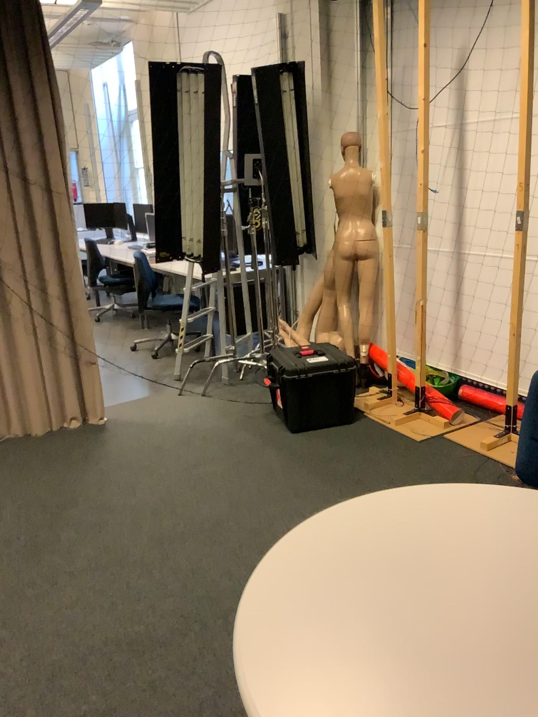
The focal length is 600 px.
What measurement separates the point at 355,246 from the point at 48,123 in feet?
6.87

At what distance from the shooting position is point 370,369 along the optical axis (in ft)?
13.8

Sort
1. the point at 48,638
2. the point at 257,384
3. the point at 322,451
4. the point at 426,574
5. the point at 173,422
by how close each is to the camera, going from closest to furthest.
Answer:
the point at 426,574 < the point at 48,638 < the point at 322,451 < the point at 173,422 < the point at 257,384

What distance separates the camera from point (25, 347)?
12.1ft

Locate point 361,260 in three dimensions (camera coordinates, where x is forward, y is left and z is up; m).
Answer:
(4.15, -0.65, 0.63)

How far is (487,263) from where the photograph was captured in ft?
11.6

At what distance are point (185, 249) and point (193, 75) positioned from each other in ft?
3.68

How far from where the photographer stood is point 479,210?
3.51m

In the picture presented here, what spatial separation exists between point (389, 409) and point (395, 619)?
2.83 meters

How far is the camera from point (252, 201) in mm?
4660

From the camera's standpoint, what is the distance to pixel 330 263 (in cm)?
435

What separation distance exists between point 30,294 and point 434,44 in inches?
112

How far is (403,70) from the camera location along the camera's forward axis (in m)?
3.32

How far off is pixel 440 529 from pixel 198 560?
4.56 feet

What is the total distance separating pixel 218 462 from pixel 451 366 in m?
1.71

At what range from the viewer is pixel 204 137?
159 inches

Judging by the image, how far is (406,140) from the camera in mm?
3445

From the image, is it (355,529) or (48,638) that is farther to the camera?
(48,638)

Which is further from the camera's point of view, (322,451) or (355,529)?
(322,451)

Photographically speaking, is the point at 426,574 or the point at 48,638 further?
the point at 48,638

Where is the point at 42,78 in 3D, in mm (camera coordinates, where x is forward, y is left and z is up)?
(3416, 1290, 1556)

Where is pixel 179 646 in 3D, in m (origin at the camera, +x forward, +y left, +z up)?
(2.02, 0.30, -1.00)

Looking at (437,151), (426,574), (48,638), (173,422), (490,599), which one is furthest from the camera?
(173,422)
